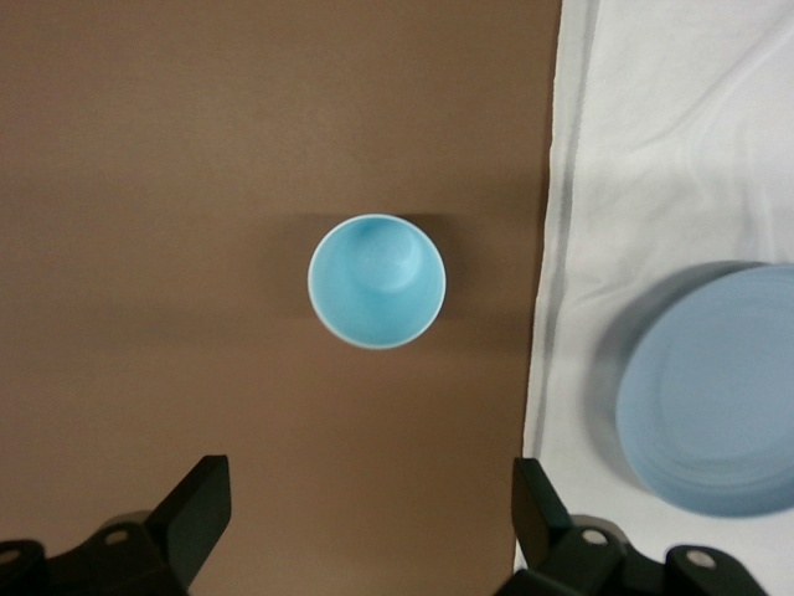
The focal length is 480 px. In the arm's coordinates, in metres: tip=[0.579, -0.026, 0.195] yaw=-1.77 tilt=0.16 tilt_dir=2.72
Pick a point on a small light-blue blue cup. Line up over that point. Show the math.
Small light-blue blue cup: at (376, 267)
Where the gripper would land: (395, 322)
Error right in the picture ≈ -0.012 m
Error up in the picture ≈ 0.041 m
Picture right, in the arm's axes = (cos(yaw), sin(yaw)) = (cos(-1.77), sin(-1.77)) = (-0.198, -0.980)
Picture up, in the arm's axes = (-sin(yaw), cos(yaw)) = (0.980, -0.198)
Move = error right × picture right + error up × picture up = -0.012 × (-0.198, -0.980) + 0.041 × (0.980, -0.198) = (0.043, 0.004) m
New position = tip + move = (0.579, -0.026) + (0.043, 0.004) = (0.622, -0.022) m
Distance to move = √(0.043² + 0.004²) = 0.043 m
Lined up to begin with (within 0.02 m)? 0.043 ≥ 0.02, so no
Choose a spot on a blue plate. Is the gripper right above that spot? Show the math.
Blue plate: at (707, 385)
Where the gripper would land: (395, 322)
Error right in the picture ≈ 0.232 m
Error up in the picture ≈ -0.050 m
Picture right, in the arm's axes = (cos(yaw), sin(yaw)) = (cos(-1.77), sin(-1.77)) = (-0.198, -0.980)
Picture up, in the arm's axes = (-sin(yaw), cos(yaw)) = (0.980, -0.198)
Move = error right × picture right + error up × picture up = 0.232 × (-0.198, -0.980) + (-0.050) × (0.980, -0.198) = (-0.095, -0.217) m
New position = tip + move = (0.579, -0.026) + (-0.095, -0.217) = (0.484, -0.243) m
Distance to move = √((-0.095)² + (-0.217)²) = 0.237 m
Lined up (within 0.02 m)? 0.237 ≥ 0.02, so no
